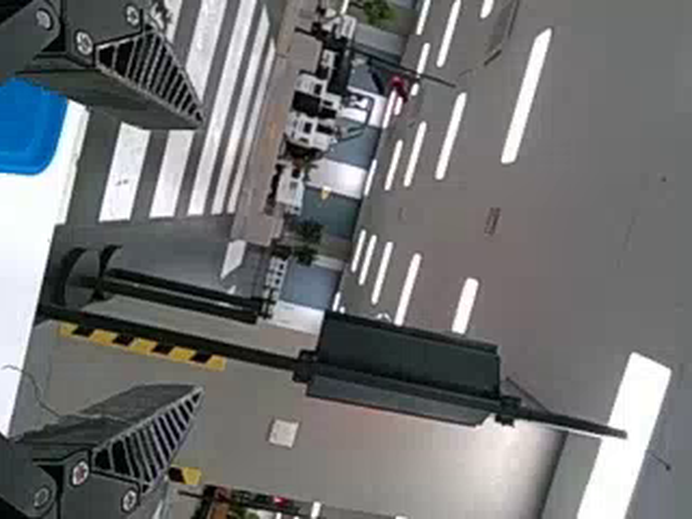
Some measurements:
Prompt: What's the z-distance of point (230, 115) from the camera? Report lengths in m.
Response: Maybe 4.295 m.

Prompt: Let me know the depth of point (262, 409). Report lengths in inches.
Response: It's 90.3 in away.

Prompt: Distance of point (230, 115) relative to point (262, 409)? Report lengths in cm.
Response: Best guess: 292.9 cm.

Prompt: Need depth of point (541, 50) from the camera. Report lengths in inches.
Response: Somewhere near 157.9 in.

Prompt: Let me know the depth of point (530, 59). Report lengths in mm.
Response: It's roughly 4226 mm from the lens.

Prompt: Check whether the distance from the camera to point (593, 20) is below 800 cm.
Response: Yes.

